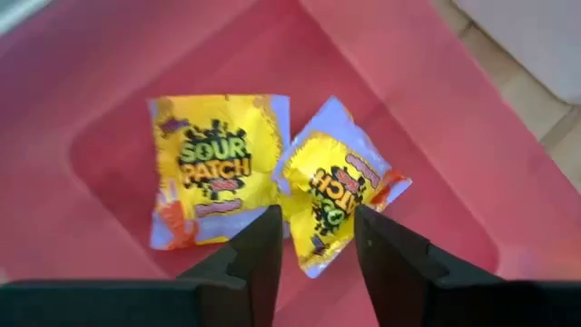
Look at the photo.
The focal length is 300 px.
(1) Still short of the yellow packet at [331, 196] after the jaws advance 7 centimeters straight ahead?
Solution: No.
